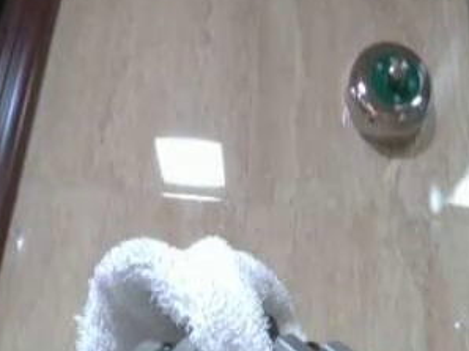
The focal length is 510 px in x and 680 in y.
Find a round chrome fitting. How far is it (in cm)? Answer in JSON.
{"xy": [387, 84], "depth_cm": 56.8}
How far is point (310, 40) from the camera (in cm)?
61.8
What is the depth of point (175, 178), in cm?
55.2
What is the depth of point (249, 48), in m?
0.62
